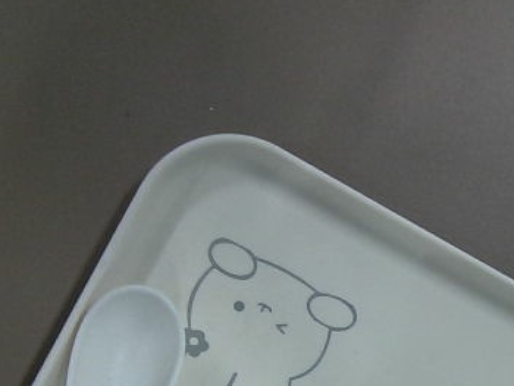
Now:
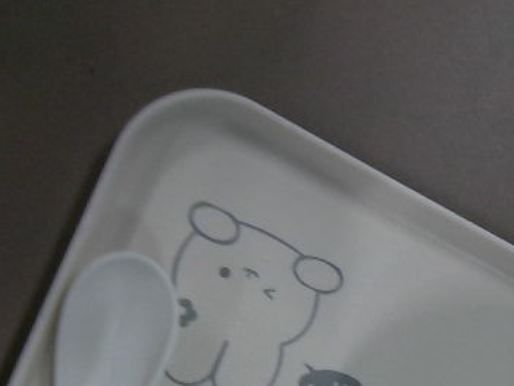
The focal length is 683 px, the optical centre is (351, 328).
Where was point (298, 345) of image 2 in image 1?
[307, 380]
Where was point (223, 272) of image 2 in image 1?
[238, 306]
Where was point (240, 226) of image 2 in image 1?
[257, 263]
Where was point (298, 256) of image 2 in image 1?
[313, 292]
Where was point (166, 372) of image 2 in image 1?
out of view
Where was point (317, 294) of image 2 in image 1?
[330, 330]
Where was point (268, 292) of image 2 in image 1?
[280, 327]
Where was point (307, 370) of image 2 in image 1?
out of view
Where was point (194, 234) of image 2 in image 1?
[212, 268]
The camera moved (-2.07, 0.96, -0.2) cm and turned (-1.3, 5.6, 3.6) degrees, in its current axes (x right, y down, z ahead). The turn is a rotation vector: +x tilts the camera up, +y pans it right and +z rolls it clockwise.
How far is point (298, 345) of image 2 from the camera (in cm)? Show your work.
Same point in image 1: (307, 380)
Lens distortion: small
Corrected for the turn = (307, 380) rotated by (1.3, -5.6, -3.6) degrees = (242, 370)
Disparity in x = 242 - 298 = -56 px
Pixels from centre = 242 - 351 = -109 px
Depth = (focal length * move right - pixels from centre * move ahead) / disparity = (683 * (-2.07) - (-109) * (-0.2)) / (-56) = (-1413.81 - 21.8) / (-56) = -1435.61 / (-56) = 25.6 cm
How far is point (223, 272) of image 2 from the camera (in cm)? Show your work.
Same point in image 1: (238, 306)
Lens distortion: small
Corrected for the turn = (238, 306) rotated by (1.3, -5.6, -3.6) degrees = (166, 299)
Disparity in x = 166 - 223 = -57 px
Pixels from centre = 166 - 351 = -185 px
Depth = (focal length * move right - pixels from centre * move ahead) / disparity = (683 * (-2.07) - (-185) * (-0.2)) / (-57) = (-1413.81 - 37) / (-57) = -1450.81 / (-57) = 25.5 cm
